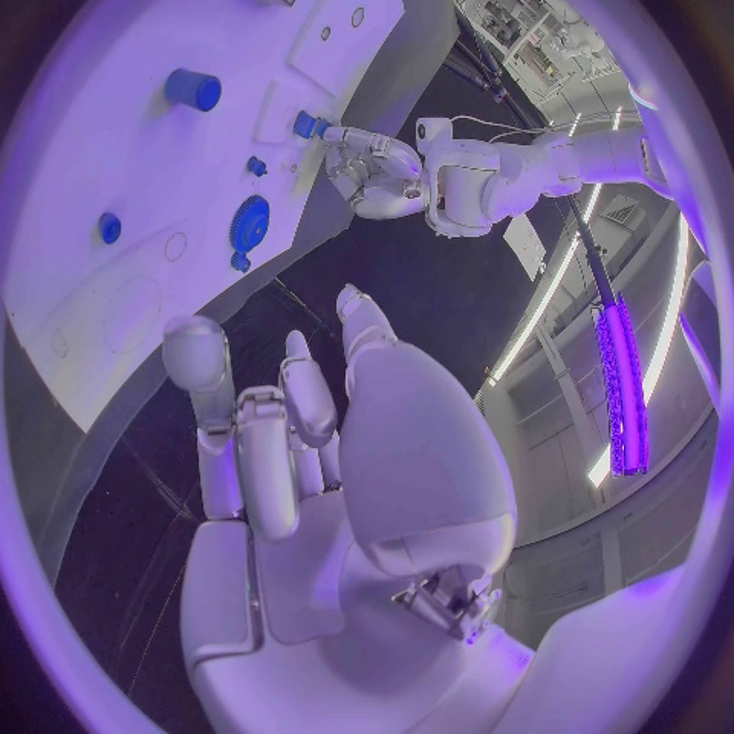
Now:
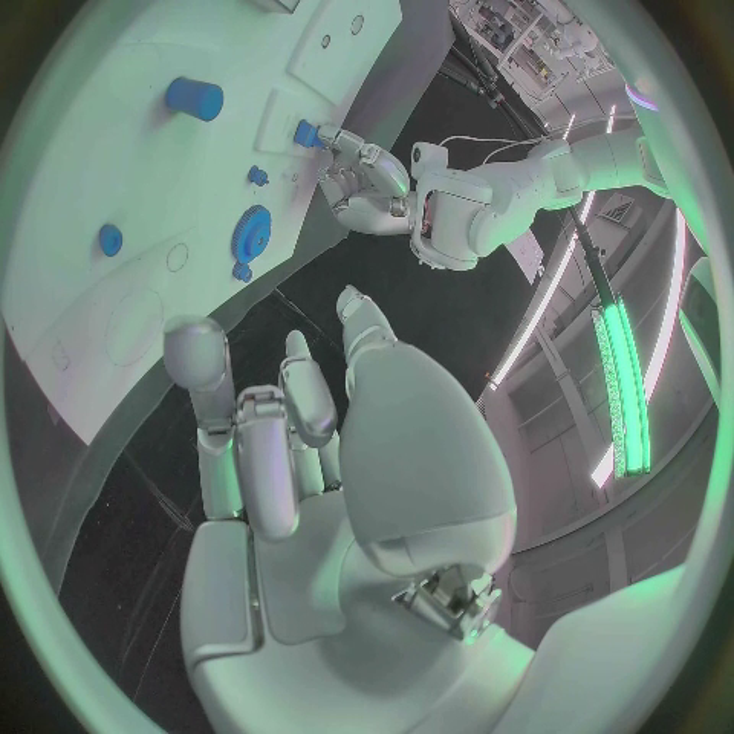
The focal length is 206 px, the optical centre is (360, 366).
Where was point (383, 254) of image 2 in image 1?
[383, 246]
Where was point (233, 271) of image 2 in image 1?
[231, 260]
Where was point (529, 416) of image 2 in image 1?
[528, 413]
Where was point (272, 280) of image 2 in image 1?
[272, 269]
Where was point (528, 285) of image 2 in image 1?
[529, 281]
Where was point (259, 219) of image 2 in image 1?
[257, 209]
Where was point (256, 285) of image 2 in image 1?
[255, 274]
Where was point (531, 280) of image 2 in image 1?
[532, 277]
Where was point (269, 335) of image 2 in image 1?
[269, 326]
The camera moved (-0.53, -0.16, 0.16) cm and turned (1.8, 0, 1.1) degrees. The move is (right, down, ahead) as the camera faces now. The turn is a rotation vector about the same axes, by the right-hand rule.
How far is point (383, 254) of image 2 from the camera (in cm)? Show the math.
Match in image 1: (383, 246)
Lens distortion: too large to triangulate
Depth by eye: about 94.4 cm
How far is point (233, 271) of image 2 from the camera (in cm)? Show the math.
Match in image 1: (231, 260)
Lens distortion: too large to triangulate
Depth by eye: about 22.1 cm
